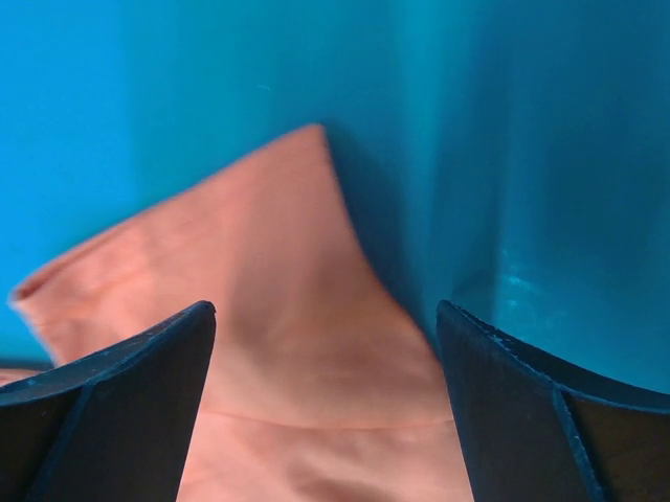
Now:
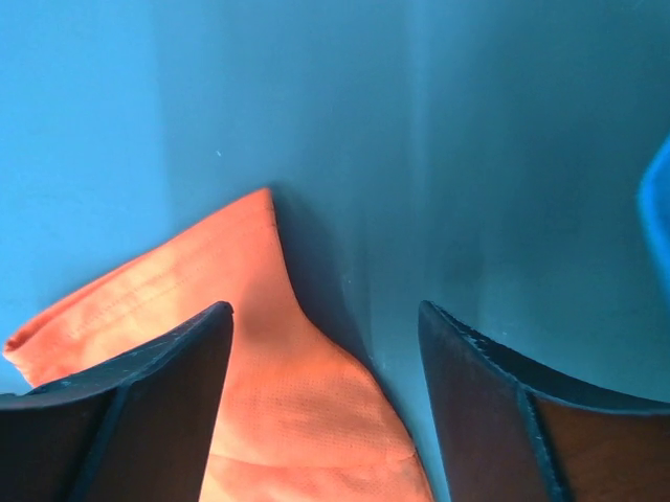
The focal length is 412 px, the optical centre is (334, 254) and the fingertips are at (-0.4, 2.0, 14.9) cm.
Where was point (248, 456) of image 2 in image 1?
[284, 417]
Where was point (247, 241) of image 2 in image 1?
[295, 179]
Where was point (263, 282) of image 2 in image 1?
[313, 223]
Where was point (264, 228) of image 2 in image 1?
[316, 165]
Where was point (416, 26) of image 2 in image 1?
out of view
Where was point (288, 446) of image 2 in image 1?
[328, 405]
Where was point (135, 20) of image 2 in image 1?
out of view
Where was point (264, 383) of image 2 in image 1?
[307, 337]
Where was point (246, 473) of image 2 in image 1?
[281, 435]
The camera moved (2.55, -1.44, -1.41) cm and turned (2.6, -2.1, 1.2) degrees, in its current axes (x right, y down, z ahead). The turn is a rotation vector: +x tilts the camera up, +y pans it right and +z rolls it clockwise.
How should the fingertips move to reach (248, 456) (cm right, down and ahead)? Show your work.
Same point in image 1: (284, 417)
Lens distortion: small
With the camera's turn undone = (284, 417) rotated by (-2.6, 2.1, -1.2) degrees = (302, 439)
Shift in x = 302 - 248 = 54 px
Pixels from centre = 302 - 334 = -32 px
Depth = (focal length × move right - pixels from centre × move ahead) / shift = (412 × 2.55 - (-32) × (-1.41)) / 54 = (1050.6 - 45.12) / 54 = 1005.48 / 54 = 18.6 cm
Right of the camera = (x - centre x) × depth / focal length = (248 - 334) × 18.6 / 412 = -3.9 cm
Down from the camera = (y - centre y) × depth / focal length = (456 - 254) × 18.6 / 412 = 9.1 cm
From the fingertips = (right, down, depth) - fingertips = (-3.9, 9.1, 18.6) - (-0.4, 2.0, 14.9) = (-3.5, 7.1, 3.7) cm
Would closing now pinch that exact spot? no
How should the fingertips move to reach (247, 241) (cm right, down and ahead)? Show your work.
Same point in image 1: (295, 179)
Lens distortion: small
With the camera's turn undone = (295, 179) rotated by (-2.6, 2.1, -1.2) degrees = (309, 199)
Shift in x = 309 - 247 = 62 px
Pixels from centre = 309 - 334 = -25 px
Depth = (focal length × move right - pixels from centre × move ahead) / shift = (412 × 2.55 - (-25) × (-1.41)) / 62 = (1050.6 - 35.25) / 62 = 1015.35 / 62 = 16.4 cm
Right of the camera = (x - centre x) × depth / focal length = (247 - 334) × 16.4 / 412 = -3.5 cm
Down from the camera = (y - centre y) × depth / focal length = (241 - 254) × 16.4 / 412 = -0.5 cm
From the fingertips = (right, down, depth) - fingertips = (-3.5, -0.5, 16.4) - (-0.4, 2.0, 14.9) = (-3.1, -2.5, 1.5) cm
Would closing now pinch that exact spot? no
